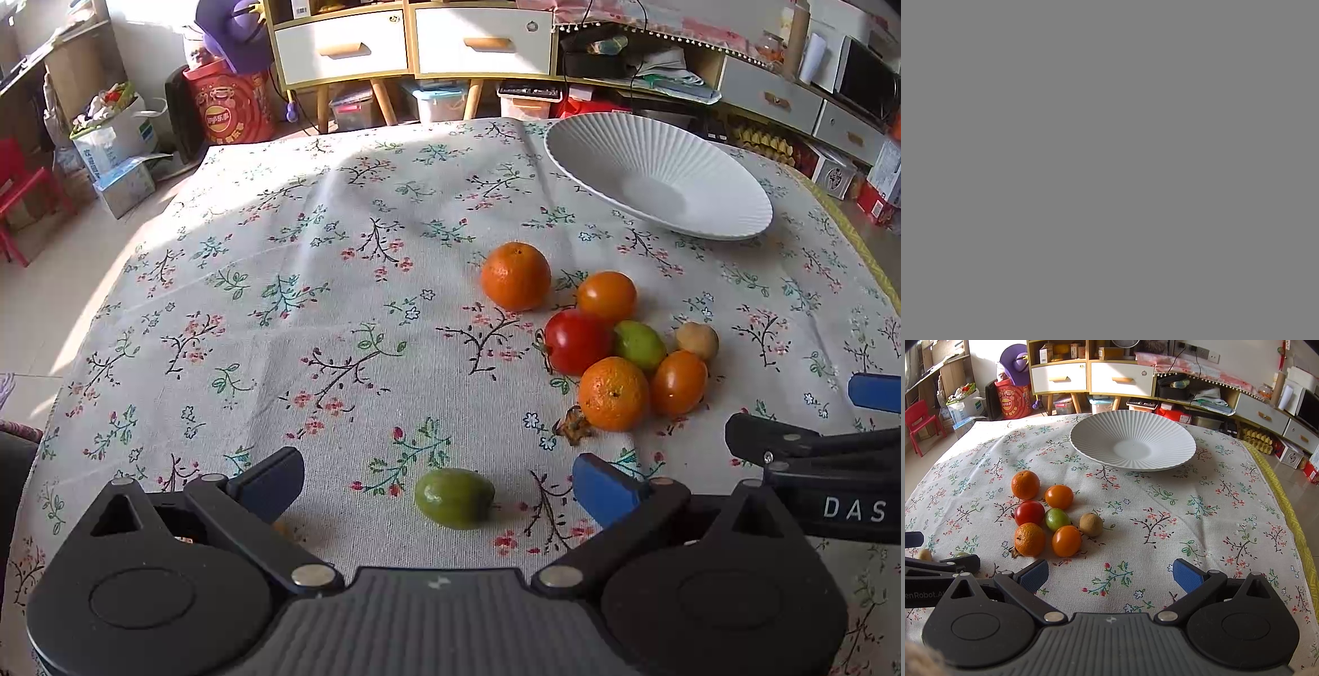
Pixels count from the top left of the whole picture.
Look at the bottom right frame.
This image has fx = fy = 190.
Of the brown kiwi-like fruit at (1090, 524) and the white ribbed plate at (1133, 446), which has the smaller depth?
Closer: the brown kiwi-like fruit
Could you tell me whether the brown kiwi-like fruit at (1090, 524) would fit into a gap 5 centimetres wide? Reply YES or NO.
YES
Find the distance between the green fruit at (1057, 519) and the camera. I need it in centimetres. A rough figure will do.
21 centimetres from the camera.
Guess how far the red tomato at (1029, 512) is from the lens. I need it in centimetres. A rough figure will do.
Estimated at 21 centimetres.
